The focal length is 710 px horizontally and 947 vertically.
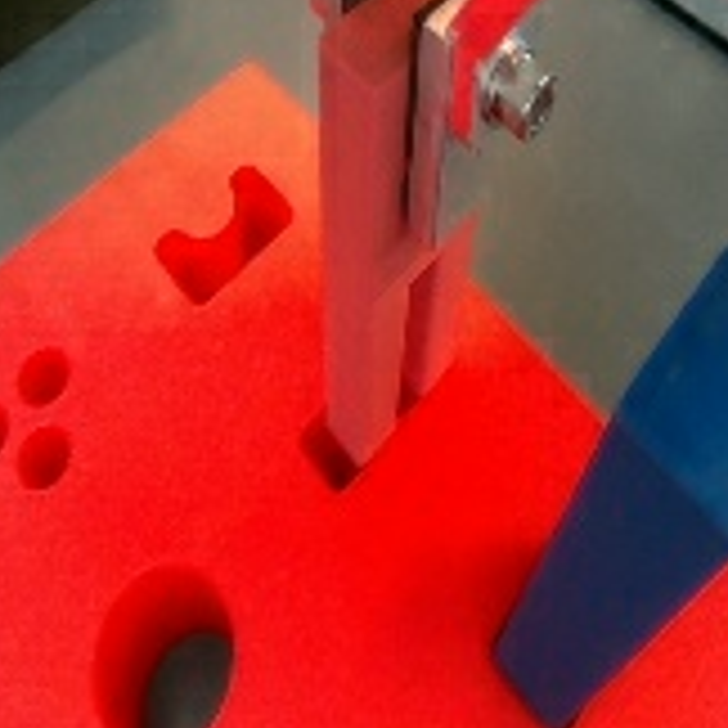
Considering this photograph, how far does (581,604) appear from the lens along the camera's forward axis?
13.2 centimetres

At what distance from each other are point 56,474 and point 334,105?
0.134 metres

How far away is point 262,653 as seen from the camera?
18.0cm

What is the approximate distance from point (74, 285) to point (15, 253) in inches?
0.90

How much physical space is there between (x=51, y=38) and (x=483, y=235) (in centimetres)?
22.3

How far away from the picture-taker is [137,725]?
200mm

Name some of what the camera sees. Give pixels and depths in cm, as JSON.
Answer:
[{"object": "board", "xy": [321, 608], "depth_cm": 18.5}, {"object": "peg", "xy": [676, 496], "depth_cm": 9.5}]

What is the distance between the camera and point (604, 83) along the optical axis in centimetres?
33.3

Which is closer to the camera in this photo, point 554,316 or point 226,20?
point 554,316

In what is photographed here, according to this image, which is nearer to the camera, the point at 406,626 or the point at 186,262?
the point at 406,626

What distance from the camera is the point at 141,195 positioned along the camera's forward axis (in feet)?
0.772

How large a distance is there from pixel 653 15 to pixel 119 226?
0.279 meters

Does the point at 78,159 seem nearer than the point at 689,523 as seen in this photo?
No

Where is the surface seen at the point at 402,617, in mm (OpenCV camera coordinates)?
(10, 49, 185)

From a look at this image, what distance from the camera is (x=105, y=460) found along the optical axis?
199 mm

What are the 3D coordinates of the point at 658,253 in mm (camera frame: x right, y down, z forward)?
(124, -35, 294)

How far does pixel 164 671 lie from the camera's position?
0.698ft

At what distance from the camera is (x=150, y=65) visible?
33.1 cm
